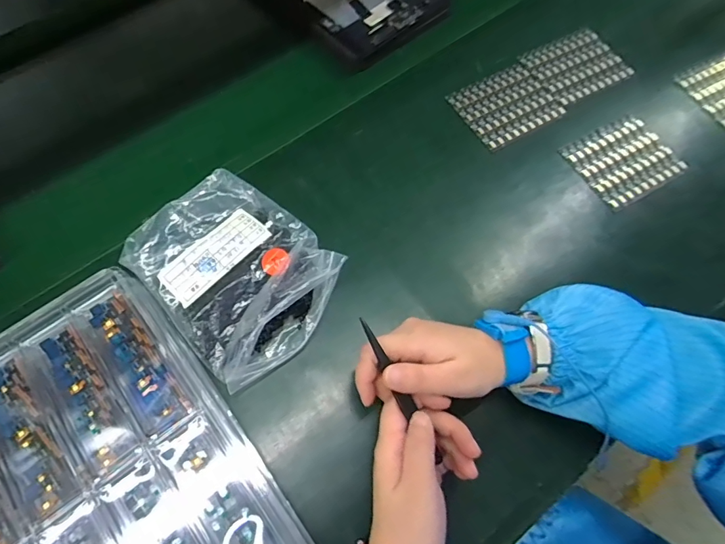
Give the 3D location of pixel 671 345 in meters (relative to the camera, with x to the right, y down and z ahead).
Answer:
(0.212, 0.051, 0.330)

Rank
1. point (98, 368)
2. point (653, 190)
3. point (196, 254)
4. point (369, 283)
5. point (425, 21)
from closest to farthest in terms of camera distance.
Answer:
1. point (98, 368)
2. point (196, 254)
3. point (369, 283)
4. point (653, 190)
5. point (425, 21)

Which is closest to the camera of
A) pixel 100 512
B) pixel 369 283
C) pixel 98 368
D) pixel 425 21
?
pixel 100 512

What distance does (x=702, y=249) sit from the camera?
449mm

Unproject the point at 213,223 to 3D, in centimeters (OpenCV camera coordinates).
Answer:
(-13.2, -4.3, 37.6)

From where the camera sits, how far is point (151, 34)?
578 millimetres

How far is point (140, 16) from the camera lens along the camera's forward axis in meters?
0.57

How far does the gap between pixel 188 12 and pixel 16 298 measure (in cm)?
42.9

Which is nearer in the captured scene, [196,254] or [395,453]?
[395,453]

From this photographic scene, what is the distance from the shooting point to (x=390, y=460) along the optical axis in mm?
286

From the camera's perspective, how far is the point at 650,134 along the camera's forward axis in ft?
1.59

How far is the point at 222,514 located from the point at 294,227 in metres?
0.23

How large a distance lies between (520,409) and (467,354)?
101 millimetres

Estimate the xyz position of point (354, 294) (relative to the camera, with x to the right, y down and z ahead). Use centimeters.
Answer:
(-0.8, 2.0, 39.3)

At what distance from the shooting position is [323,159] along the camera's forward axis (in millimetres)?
442

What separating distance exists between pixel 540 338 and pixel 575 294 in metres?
0.06

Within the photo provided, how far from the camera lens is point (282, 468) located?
33.3 cm

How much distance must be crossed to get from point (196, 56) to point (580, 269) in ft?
1.80

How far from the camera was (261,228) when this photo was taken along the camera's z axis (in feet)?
1.26

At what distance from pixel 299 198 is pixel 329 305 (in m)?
0.11

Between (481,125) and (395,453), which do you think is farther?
(481,125)

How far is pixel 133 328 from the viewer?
328 millimetres
